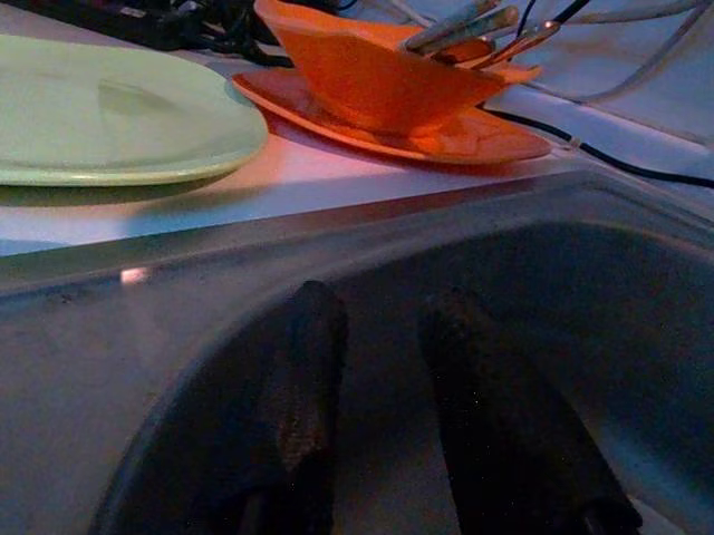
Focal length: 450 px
The spot at pixel (621, 254) appears at a camera distance of 28.3 cm.
The estimated depth of the spot at pixel (137, 480) from the camera is 9.1 cm.
The spot at pixel (348, 184) lies at roughly 24.0 cm from the camera.
